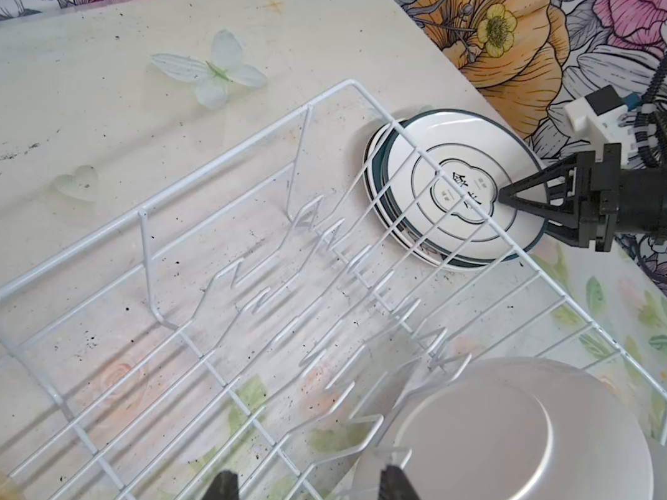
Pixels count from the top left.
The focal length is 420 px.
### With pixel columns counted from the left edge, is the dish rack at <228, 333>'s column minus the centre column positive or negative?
Negative

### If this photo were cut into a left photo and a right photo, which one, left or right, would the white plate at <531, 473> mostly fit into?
Right

